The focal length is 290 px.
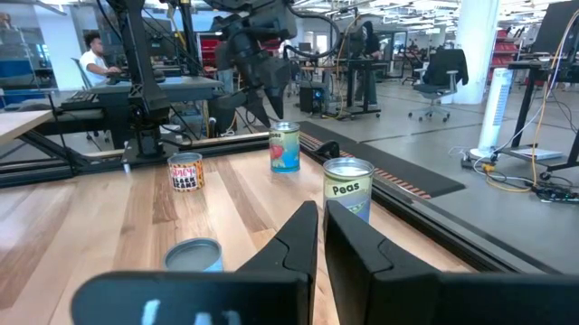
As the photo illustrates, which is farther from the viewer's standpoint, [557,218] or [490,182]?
[490,182]

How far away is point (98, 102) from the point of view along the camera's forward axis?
1030 mm

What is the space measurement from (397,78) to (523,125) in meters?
2.581

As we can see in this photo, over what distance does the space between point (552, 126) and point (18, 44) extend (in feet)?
23.287

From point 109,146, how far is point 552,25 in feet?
11.366

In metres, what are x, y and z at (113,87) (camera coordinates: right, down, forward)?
(-0.638, -0.276, 1.019)

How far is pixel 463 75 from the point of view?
169.92 inches

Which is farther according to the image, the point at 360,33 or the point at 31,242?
the point at 360,33

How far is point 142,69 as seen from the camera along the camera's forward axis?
62.5 centimetres

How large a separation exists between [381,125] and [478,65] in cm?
180.7

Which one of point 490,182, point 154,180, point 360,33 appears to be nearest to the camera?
point 154,180

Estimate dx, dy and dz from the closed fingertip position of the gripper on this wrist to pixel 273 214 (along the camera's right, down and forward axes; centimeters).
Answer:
(-4.6, 6.2, 37.5)

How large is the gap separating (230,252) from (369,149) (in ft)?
10.167

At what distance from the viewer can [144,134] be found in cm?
67.9

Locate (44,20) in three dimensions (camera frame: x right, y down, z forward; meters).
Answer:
(-3.409, -1.979, 3.952)

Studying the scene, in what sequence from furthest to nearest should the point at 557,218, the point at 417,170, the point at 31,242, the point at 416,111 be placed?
1. the point at 416,111
2. the point at 417,170
3. the point at 557,218
4. the point at 31,242

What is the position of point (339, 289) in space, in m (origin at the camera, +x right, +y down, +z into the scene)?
(0.013, 0.035, 0.082)

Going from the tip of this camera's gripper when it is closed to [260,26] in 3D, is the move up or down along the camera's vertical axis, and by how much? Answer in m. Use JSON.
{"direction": "up", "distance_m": 0.258}

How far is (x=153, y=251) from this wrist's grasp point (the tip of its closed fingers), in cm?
36.3

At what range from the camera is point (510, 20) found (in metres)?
4.473

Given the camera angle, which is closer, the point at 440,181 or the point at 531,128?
the point at 440,181

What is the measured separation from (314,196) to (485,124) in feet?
10.552

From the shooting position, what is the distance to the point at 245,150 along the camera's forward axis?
79.1 centimetres

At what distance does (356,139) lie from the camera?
368.1 centimetres

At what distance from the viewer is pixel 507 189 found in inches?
92.88

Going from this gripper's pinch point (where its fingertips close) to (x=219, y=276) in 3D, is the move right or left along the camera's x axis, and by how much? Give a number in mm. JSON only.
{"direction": "left", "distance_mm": 20}

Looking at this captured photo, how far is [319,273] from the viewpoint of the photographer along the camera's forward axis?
13.83 inches
